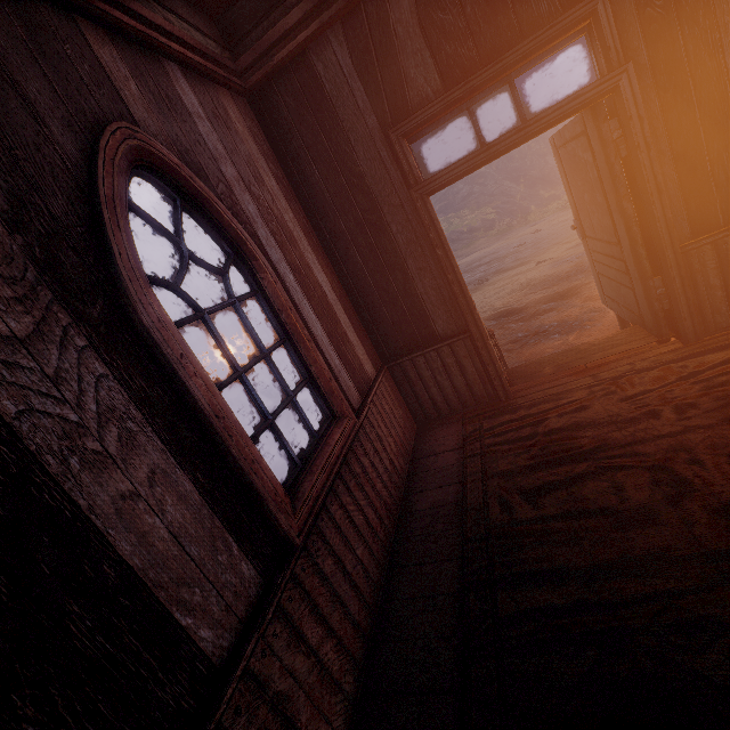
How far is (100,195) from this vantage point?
156 centimetres

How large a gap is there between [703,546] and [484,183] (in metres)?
34.6

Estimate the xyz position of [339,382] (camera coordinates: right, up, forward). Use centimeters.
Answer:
(-21, -15, 305)

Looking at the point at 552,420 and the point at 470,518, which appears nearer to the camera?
the point at 470,518

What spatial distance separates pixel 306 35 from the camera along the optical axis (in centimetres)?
303

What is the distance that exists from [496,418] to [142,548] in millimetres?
3135

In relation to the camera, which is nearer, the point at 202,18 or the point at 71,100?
the point at 71,100

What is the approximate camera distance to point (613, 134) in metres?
2.92

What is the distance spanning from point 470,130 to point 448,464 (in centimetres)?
5606

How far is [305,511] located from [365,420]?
1.24 m

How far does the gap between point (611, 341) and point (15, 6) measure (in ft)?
16.0

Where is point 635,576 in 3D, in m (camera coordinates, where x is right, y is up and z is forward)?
(1.32, -1.03, 1.78)

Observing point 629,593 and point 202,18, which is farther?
point 202,18

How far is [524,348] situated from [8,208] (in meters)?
7.30

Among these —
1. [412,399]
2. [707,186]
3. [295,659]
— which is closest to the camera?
[295,659]

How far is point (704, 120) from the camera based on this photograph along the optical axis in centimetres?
272

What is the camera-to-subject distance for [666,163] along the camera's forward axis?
9.41 feet

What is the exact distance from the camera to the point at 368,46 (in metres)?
3.03

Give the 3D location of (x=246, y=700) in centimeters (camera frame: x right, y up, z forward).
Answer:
(-45, -128, 139)

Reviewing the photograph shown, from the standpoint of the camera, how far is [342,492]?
96.7 inches

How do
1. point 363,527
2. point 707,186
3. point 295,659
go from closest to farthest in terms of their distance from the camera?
point 295,659 → point 363,527 → point 707,186

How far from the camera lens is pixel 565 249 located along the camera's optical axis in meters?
12.6

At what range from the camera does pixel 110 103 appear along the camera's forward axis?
1908 millimetres
